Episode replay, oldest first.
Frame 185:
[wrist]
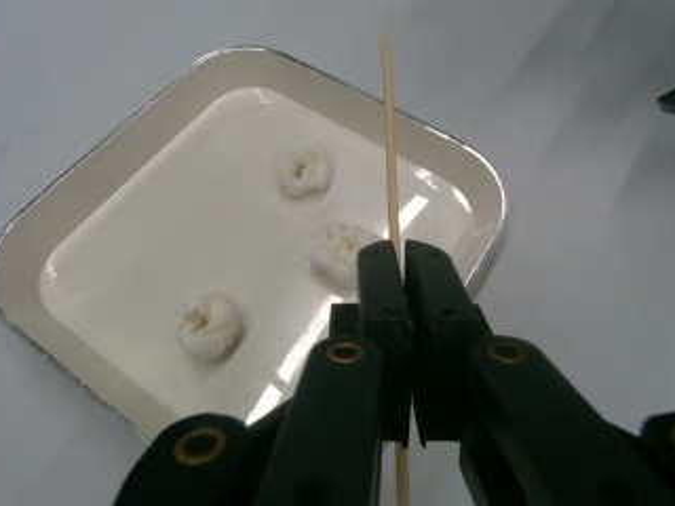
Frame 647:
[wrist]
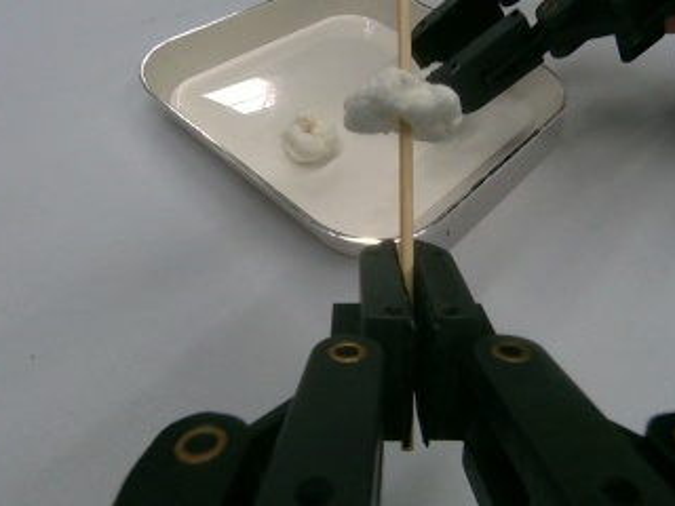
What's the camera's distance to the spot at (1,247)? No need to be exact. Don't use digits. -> sixteen centimetres
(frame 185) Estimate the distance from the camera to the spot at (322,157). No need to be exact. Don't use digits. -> nineteen centimetres
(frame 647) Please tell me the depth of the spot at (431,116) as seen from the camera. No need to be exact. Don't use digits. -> eight centimetres
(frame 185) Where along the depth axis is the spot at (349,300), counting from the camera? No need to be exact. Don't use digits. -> seventeen centimetres
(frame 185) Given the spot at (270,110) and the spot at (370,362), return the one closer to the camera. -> the spot at (370,362)
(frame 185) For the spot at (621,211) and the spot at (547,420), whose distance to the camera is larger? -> the spot at (621,211)
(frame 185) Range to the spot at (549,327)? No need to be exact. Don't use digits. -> seventeen centimetres
